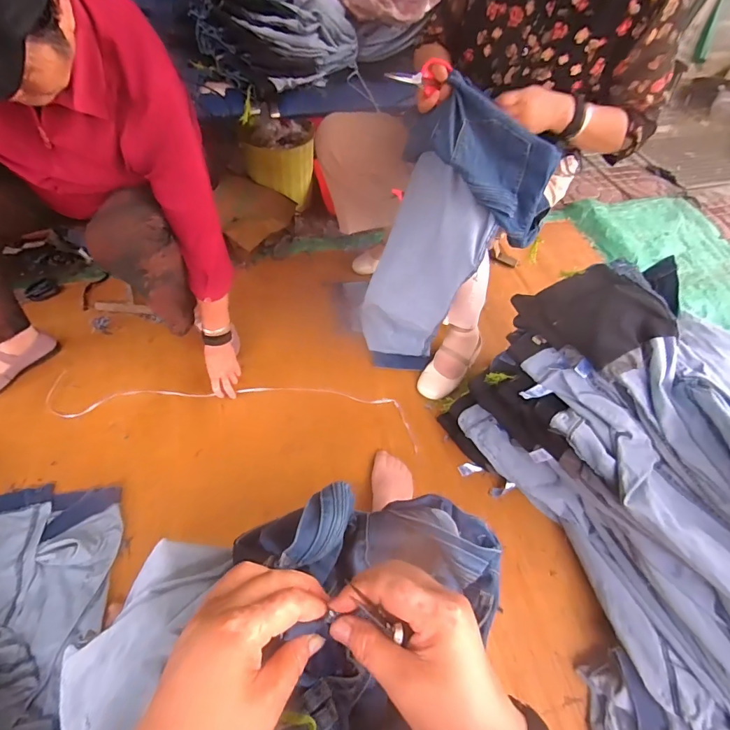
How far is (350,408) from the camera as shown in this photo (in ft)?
3.543

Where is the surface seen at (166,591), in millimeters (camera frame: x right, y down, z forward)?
(-198, 227, 419)

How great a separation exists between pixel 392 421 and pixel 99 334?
0.833 metres

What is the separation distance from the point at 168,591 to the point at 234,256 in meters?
1.085

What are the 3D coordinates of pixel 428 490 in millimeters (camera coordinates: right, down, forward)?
(149, 292, 974)

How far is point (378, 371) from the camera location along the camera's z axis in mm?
1141

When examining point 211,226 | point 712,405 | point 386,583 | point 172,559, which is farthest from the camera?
point 211,226

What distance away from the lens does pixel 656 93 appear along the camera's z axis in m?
0.782

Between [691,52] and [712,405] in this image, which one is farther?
[691,52]

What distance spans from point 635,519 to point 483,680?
1.816ft

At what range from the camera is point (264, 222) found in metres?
1.382

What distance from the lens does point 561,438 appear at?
0.772m

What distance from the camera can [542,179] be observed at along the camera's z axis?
77.9cm

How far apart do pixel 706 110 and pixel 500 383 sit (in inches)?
86.44

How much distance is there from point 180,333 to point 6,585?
564 millimetres

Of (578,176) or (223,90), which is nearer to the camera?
(223,90)

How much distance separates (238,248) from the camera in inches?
51.29

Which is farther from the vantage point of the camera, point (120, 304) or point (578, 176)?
point (578, 176)

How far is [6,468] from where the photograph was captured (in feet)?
3.032

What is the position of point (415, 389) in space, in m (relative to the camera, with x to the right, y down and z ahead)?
(0.134, 0.064, 1.108)

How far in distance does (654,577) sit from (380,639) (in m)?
0.682

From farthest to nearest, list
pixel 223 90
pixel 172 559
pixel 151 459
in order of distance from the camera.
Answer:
pixel 223 90, pixel 151 459, pixel 172 559

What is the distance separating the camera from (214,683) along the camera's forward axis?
23.3 centimetres
